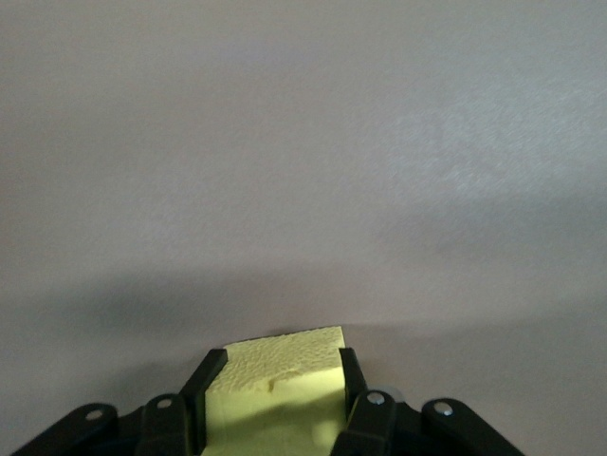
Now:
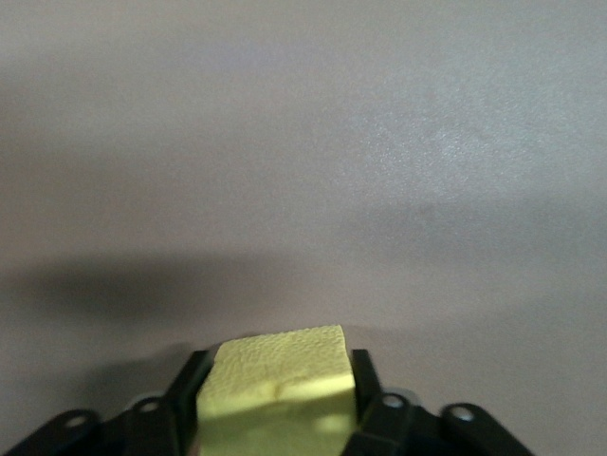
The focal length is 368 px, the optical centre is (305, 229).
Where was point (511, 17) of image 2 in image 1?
[517, 53]
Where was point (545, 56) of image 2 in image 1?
[556, 88]
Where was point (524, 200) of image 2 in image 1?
[546, 235]
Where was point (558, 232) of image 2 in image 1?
[584, 265]
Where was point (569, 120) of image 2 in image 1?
[587, 150]
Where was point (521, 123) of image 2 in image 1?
[535, 156]
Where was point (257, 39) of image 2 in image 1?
[268, 97]
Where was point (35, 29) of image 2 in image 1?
[71, 107]
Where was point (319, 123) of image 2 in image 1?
[331, 171]
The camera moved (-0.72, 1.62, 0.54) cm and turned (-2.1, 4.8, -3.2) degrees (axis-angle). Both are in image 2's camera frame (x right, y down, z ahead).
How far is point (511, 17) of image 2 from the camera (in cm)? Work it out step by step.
In image 1: (517, 53)
Lens distortion: small
With the camera's turn undone = (517, 53) rotated by (2.1, -4.8, 3.2) degrees = (490, 55)
Shift in y = 55 - 17 = 38 px
Pixels from centre = 55 - 229 = -174 px
Depth = (focal length · move down - pixels from centre · move ahead) / shift = (368 · 1.62 - (-174) · 0.54) / 38 = (596.16 - (-93.96)) / 38 = 690.12 / 38 = 18.2 cm
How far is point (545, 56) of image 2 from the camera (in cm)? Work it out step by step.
In image 1: (556, 88)
Lens distortion: small
With the camera's turn undone = (556, 88) rotated by (2.1, -4.8, 3.2) degrees = (524, 93)
Shift in y = 93 - 56 = 37 px
Pixels from centre = 93 - 229 = -136 px
Depth = (focal length · move down - pixels from centre · move ahead) / shift = (368 · 1.62 - (-136) · 0.54) / 37 = (596.16 - (-73.44)) / 37 = 669.6 / 37 = 18.1 cm
